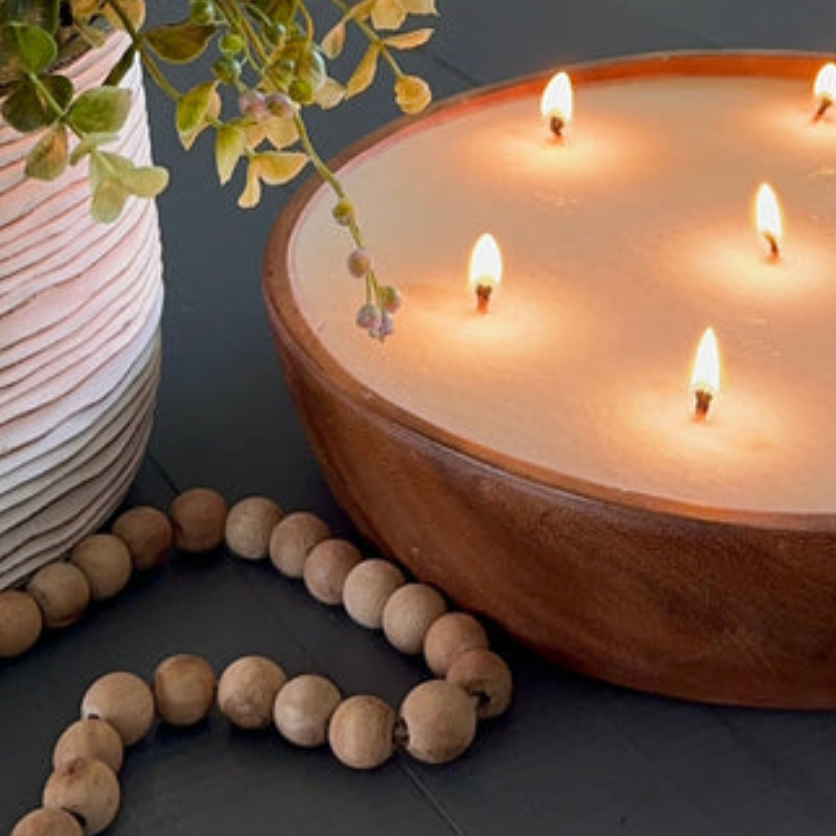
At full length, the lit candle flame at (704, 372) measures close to 0.025m.
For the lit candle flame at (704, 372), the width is 0.007m.
